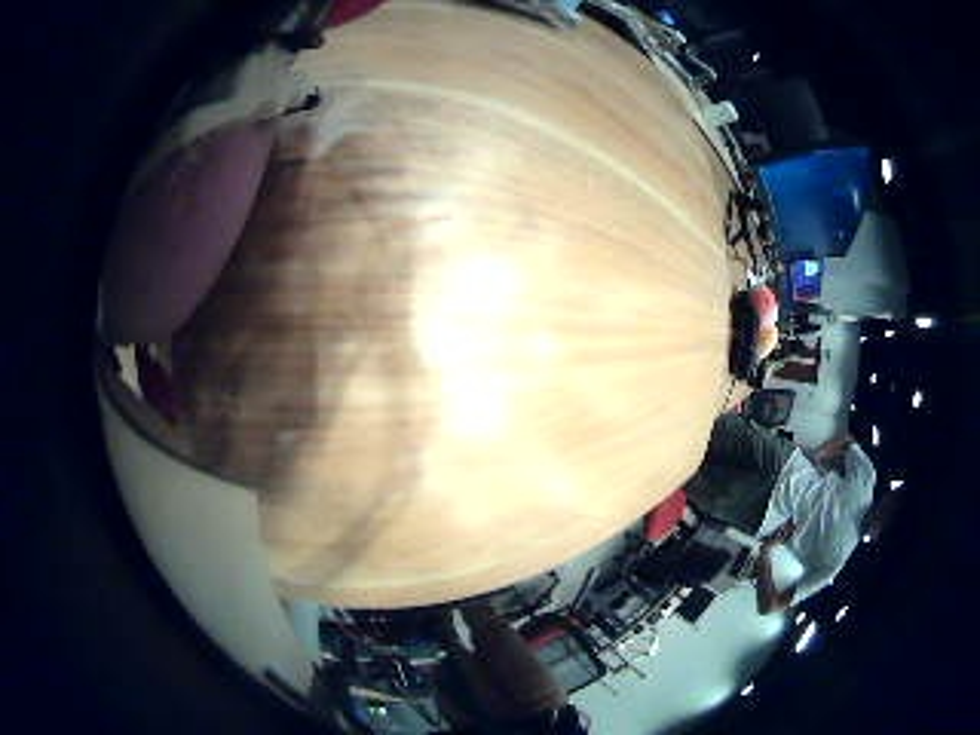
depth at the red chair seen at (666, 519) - 83.9 centimeters.
